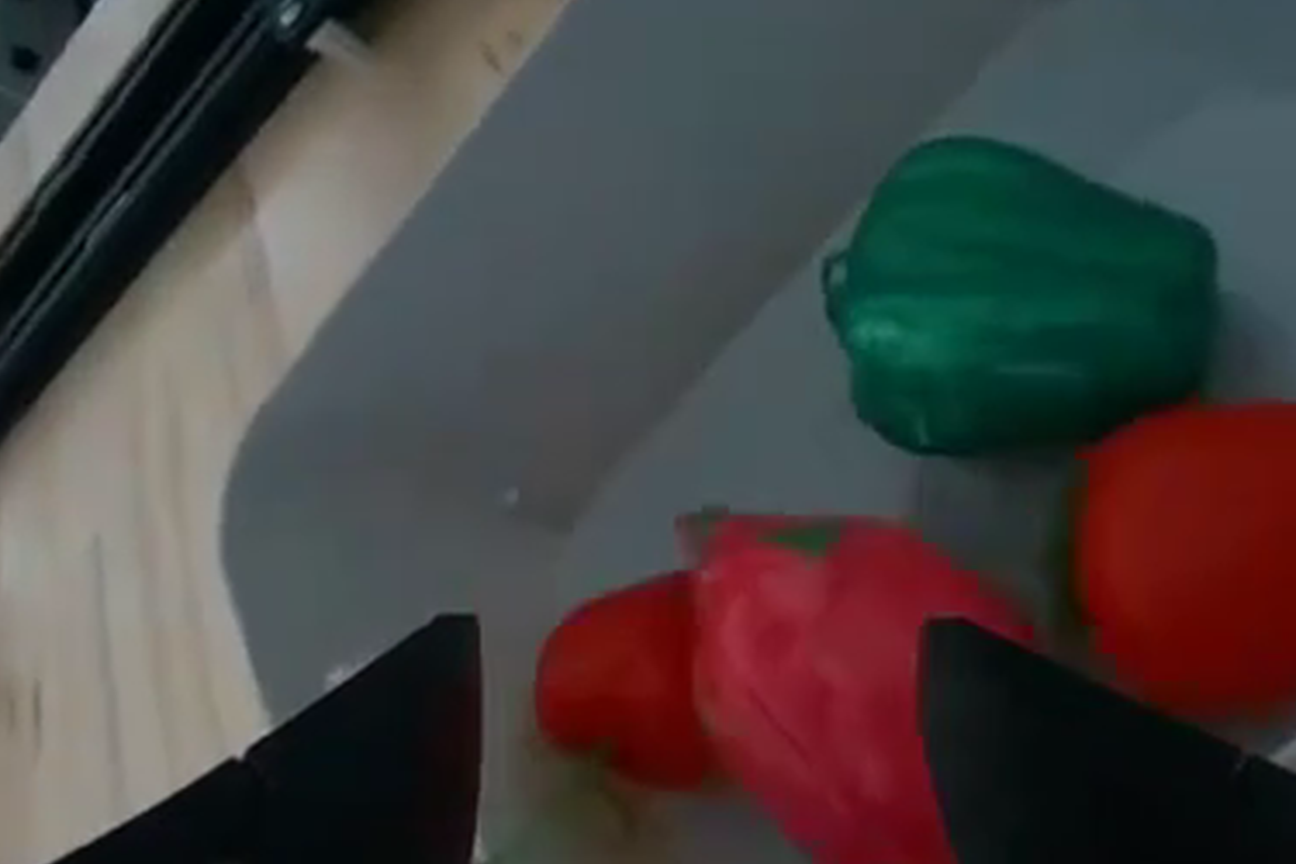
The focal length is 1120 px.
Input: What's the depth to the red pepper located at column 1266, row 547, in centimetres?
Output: Approximately 13.7 centimetres
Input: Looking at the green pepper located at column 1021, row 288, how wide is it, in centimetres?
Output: Approximately 5.7 centimetres
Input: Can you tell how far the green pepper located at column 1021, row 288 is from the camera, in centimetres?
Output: Approximately 16.3 centimetres
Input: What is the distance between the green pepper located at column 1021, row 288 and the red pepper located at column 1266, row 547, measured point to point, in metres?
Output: Approximately 0.049 metres
